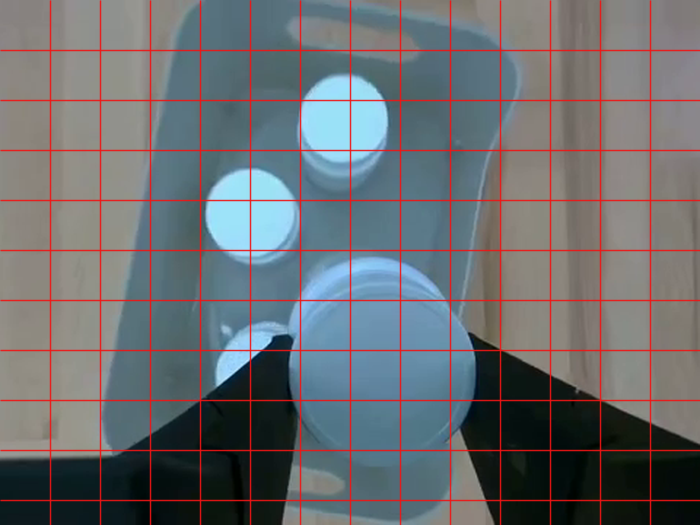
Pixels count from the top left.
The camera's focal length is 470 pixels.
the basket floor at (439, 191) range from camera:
27 centimeters
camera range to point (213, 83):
22 centimeters
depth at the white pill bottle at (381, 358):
9 centimeters
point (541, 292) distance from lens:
27 centimeters
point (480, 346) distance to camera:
10 centimeters
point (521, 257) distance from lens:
27 centimeters
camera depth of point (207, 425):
6 centimeters
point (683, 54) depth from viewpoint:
28 centimeters
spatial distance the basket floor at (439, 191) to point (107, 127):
19 centimeters
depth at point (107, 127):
26 centimeters
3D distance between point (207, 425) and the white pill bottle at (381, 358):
4 centimeters
